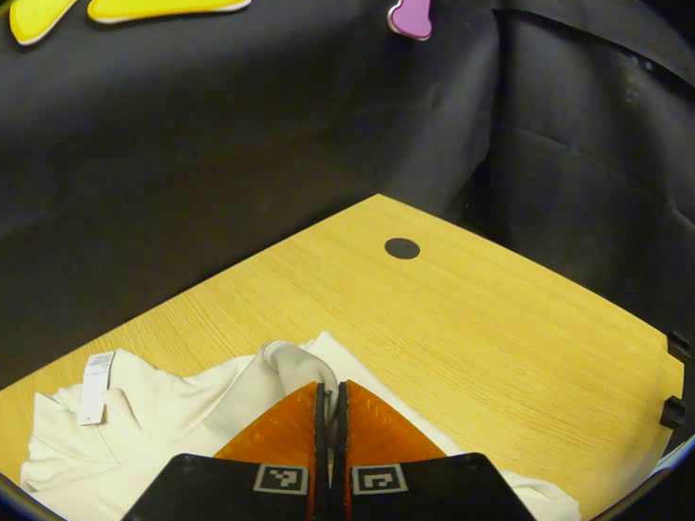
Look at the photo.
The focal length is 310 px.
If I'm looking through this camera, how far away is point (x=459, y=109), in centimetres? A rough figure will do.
Maybe 56 centimetres.
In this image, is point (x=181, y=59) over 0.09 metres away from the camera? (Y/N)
Y
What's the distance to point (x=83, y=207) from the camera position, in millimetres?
The depth is 184 millimetres.
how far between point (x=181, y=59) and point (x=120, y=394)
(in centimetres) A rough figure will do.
35 centimetres
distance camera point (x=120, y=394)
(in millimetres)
Close to 196 millimetres.
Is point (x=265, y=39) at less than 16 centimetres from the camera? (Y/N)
N
